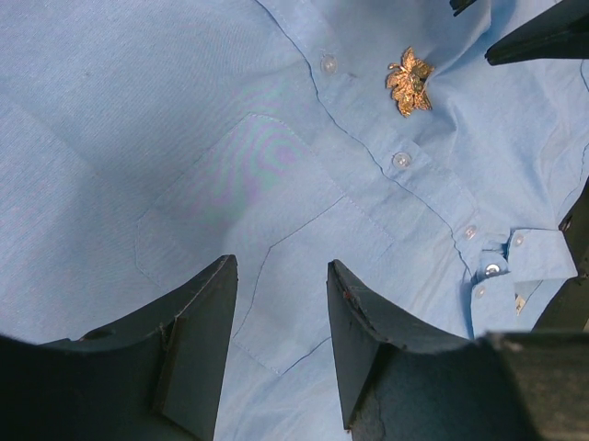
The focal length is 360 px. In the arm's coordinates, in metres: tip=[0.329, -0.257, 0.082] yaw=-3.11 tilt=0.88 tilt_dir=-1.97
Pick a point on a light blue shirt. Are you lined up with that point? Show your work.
Light blue shirt: at (180, 133)
Where the gripper would land if it went straight down: (240, 245)
Offset right in the picture ~ -0.029 m
Offset up in the picture ~ 0.059 m
Picture right, in the arm's axes = (cos(yaw), sin(yaw)) = (cos(-3.11), sin(-3.11)) = (-1.000, -0.032)
Picture up, in the arm's axes = (-sin(yaw), cos(yaw)) = (0.032, -1.000)
Move = offset right * picture right + offset up * picture up = -0.029 * (-1.000, -0.032) + 0.059 * (0.032, -1.000) = (0.031, -0.058) m
Goal = tip + move = (0.329, -0.257) + (0.031, -0.058) = (0.360, -0.315) m
Length of the move = sqrt(0.031**2 + (-0.058)**2) = 0.066 m
Lined up (within 0.02 m)? 0.066 >= 0.02, so no
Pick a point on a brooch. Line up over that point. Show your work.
Brooch: at (408, 77)
Where the gripper would land if it went straight down: (240, 245)
Offset right in the picture ~ 0.117 m
Offset up in the picture ~ 0.104 m
Picture right, in the arm's axes = (cos(yaw), sin(yaw)) = (cos(-3.11), sin(-3.11)) = (-1.000, -0.032)
Picture up, in the arm's axes = (-sin(yaw), cos(yaw)) = (0.032, -1.000)
Move = offset right * picture right + offset up * picture up = 0.117 * (-1.000, -0.032) + 0.104 * (0.032, -1.000) = (-0.114, -0.108) m
Goal = tip + move = (0.329, -0.257) + (-0.114, -0.108) = (0.215, -0.365) m
Length of the move = sqrt((-0.114)**2 + (-0.108)**2) = 0.157 m
Already lined up (within 0.02 m)? 0.157 >= 0.02, so no
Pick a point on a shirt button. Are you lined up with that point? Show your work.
Shirt button: at (328, 62)
Where the gripper would land if it went straight down: (240, 245)
Offset right in the picture ~ 0.054 m
Offset up in the picture ~ 0.104 m
Picture right, in the arm's axes = (cos(yaw), sin(yaw)) = (cos(-3.11), sin(-3.11)) = (-1.000, -0.032)
Picture up, in the arm's axes = (-sin(yaw), cos(yaw)) = (0.032, -1.000)
Move = offset right * picture right + offset up * picture up = 0.054 * (-1.000, -0.032) + 0.104 * (0.032, -1.000) = (-0.051, -0.106) m
Goal = tip + move = (0.329, -0.257) + (-0.051, -0.106) = (0.278, -0.363) m
Length of the move = sqrt((-0.051)**2 + (-0.106)**2) = 0.118 m
Lined up (within 0.02 m)? 0.118 >= 0.02, so no
